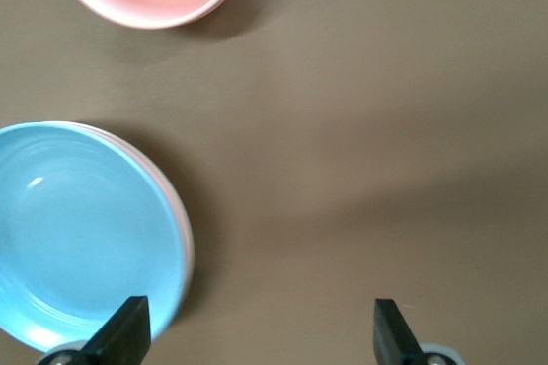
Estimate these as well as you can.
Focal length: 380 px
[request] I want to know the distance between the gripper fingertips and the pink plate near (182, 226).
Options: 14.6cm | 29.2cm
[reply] 14.6cm
